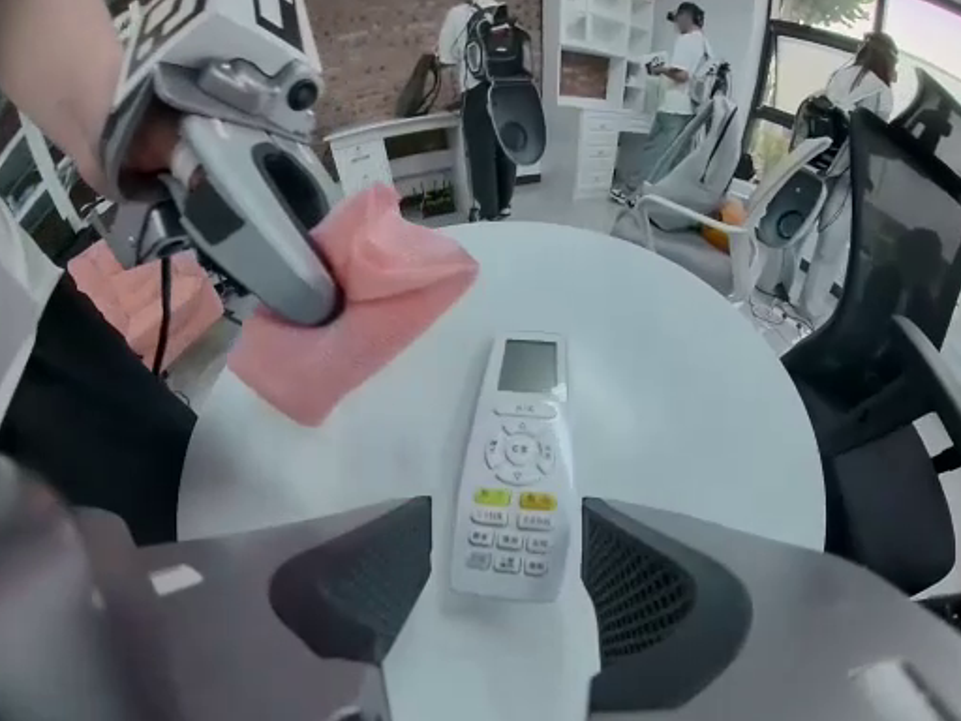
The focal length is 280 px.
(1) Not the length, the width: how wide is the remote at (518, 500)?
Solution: 2.1 in
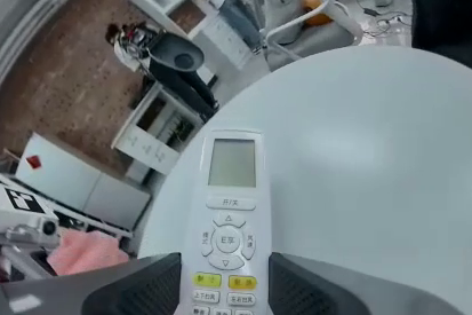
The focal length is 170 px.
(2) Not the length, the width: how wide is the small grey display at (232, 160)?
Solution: 1.1 in
